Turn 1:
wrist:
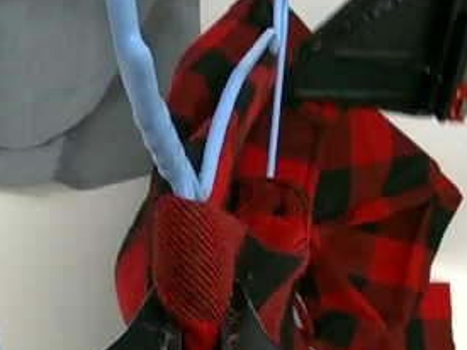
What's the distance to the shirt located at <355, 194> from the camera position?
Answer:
roughly 48.8 centimetres
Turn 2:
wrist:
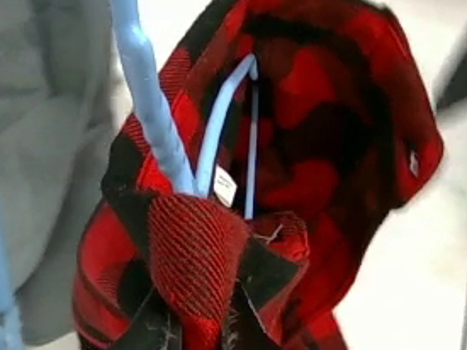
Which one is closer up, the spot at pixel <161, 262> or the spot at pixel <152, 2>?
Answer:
the spot at pixel <161, 262>
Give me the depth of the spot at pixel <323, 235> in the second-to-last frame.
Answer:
roughly 48.2 centimetres
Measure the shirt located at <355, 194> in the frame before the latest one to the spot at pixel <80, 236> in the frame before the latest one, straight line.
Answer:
roughly 20.5 centimetres
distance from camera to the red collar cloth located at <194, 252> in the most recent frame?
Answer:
roughly 11.4 centimetres
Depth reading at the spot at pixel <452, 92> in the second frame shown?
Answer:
roughly 23.8 centimetres
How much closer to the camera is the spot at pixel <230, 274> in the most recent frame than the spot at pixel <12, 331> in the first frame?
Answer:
33.9 centimetres
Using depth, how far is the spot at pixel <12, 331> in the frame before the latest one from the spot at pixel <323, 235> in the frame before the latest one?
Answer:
roughly 23.3 centimetres
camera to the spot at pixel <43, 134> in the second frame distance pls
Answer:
roughly 54.1 centimetres
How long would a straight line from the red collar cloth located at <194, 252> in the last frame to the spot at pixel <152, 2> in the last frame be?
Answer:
roughly 61.2 centimetres
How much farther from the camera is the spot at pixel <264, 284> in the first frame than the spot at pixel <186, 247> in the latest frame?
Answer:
4.3 centimetres
